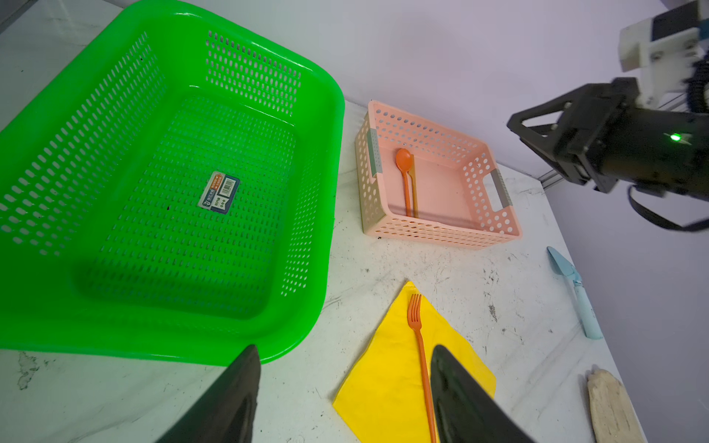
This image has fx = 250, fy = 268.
(1) Which gripper side, right or left, should face the fork at pixel <420, 337> for a sideways push, as the camera sees it?
A) right
B) left
Solution: A)
(2) With respect to the fork at pixel <420, 337>, does a rightward slide of the gripper in the camera image move it away from it or toward it?
A) toward it
B) away from it
Solution: A)
